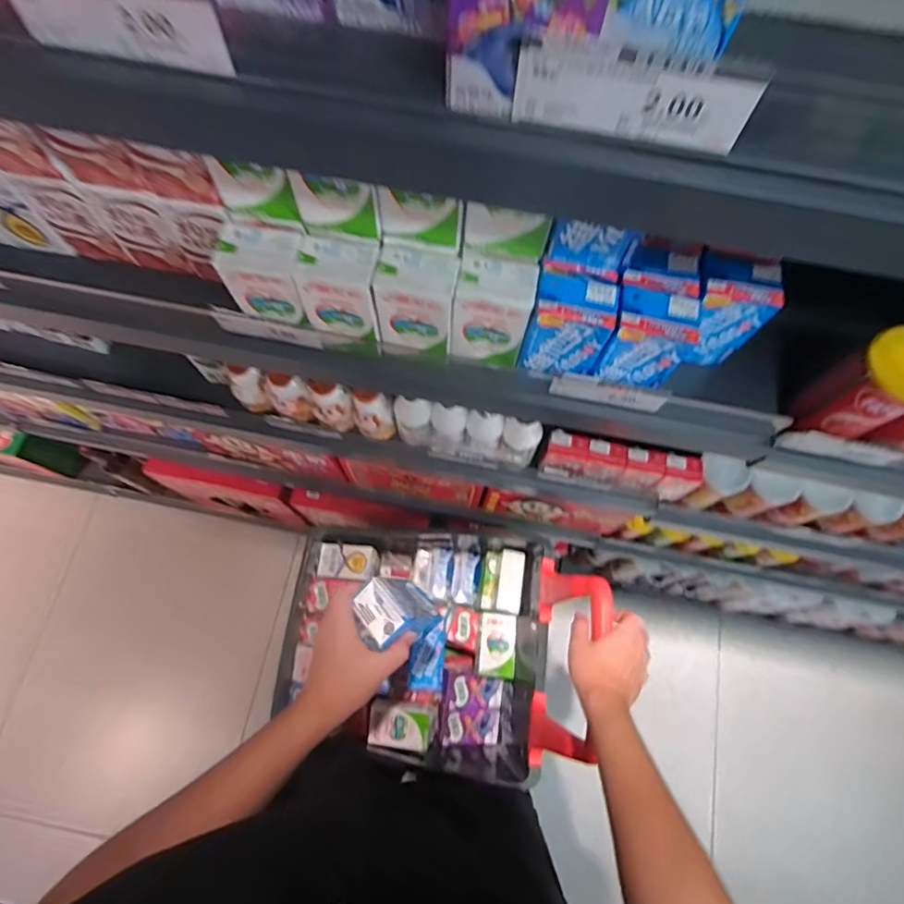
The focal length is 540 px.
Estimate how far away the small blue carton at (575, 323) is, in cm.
46.6
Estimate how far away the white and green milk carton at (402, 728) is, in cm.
98.5
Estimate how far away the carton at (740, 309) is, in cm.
48.2
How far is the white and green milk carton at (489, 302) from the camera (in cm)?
47.2
